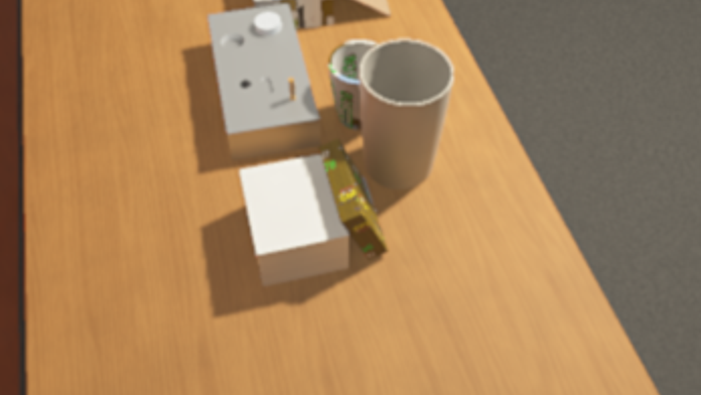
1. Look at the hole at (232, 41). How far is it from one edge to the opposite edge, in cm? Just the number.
3
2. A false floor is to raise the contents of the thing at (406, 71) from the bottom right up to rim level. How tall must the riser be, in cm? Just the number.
14
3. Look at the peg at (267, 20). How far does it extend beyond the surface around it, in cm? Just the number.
1
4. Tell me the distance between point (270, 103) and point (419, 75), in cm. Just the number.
18
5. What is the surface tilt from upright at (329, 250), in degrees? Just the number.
1
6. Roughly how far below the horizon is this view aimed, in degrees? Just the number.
54
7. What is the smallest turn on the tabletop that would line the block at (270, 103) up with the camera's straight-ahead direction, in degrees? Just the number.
13
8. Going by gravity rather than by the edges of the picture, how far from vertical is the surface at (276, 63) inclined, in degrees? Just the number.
90
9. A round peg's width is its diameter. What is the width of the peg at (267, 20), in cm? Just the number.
3
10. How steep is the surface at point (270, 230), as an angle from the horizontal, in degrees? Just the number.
0
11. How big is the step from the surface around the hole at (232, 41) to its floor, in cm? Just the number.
1
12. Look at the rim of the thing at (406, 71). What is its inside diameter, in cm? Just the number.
9
